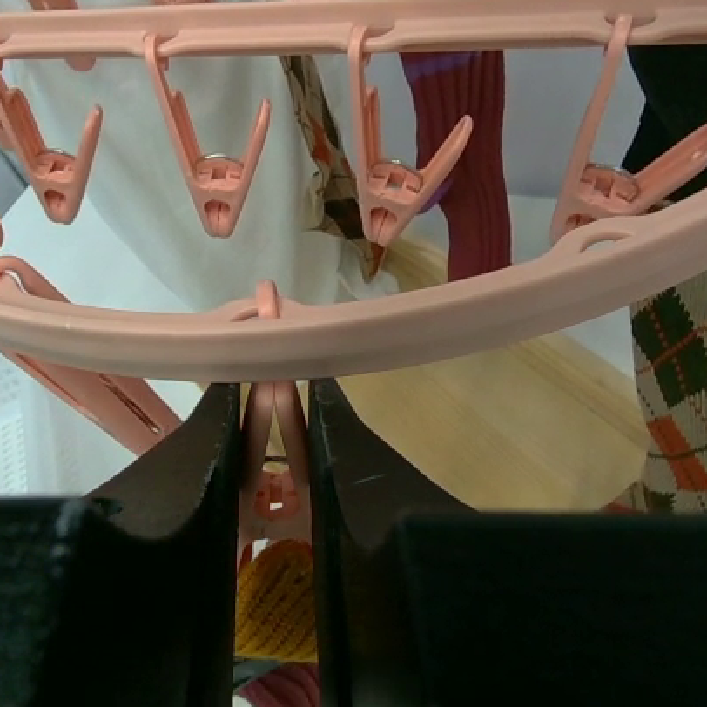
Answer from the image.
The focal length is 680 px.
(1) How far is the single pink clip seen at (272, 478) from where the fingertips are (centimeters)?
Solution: about 2.2 centimeters
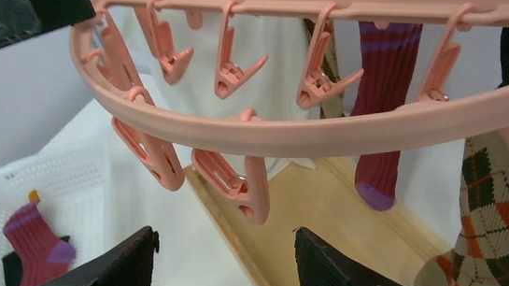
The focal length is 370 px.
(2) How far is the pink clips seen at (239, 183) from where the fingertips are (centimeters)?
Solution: about 4.8 centimeters
